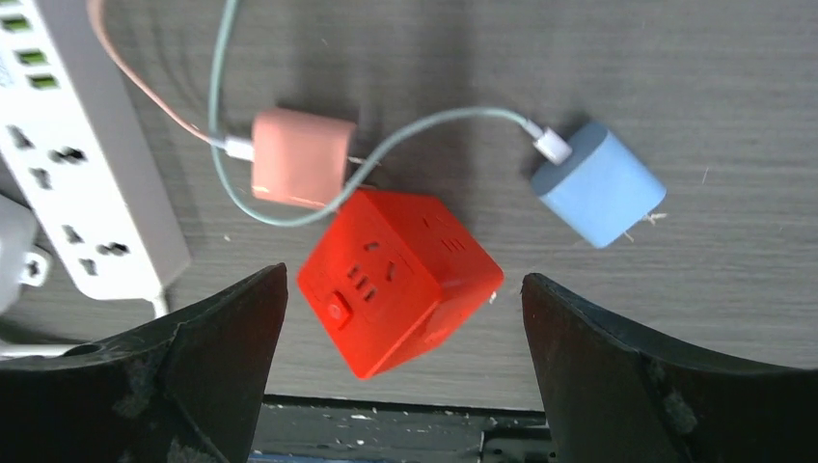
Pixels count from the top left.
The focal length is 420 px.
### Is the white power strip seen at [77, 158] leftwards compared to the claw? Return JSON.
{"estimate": true}

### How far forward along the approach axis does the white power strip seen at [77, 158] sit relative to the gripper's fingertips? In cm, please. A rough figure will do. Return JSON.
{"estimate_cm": 6}

